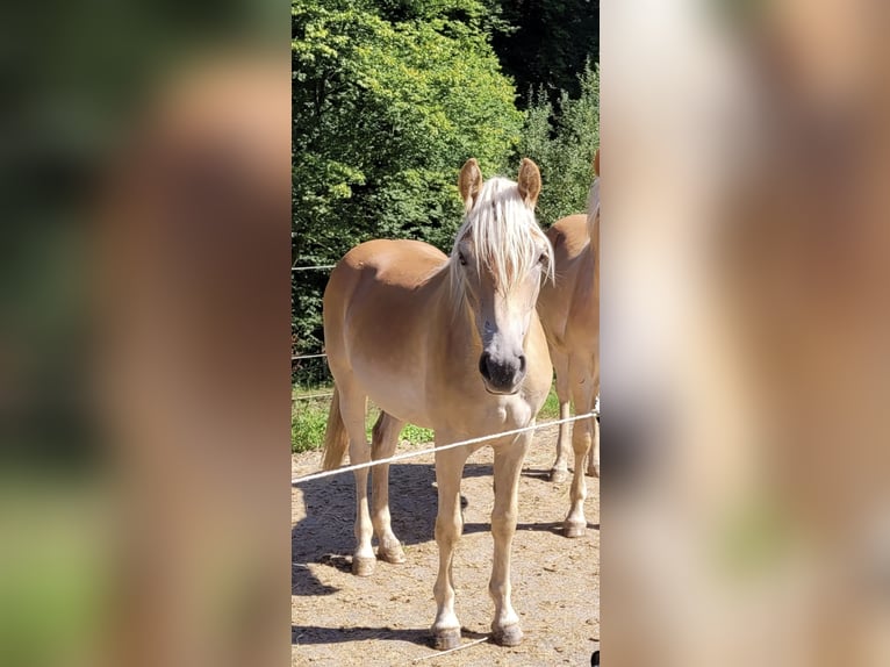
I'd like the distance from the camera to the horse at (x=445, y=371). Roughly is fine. Approx. 16 feet.
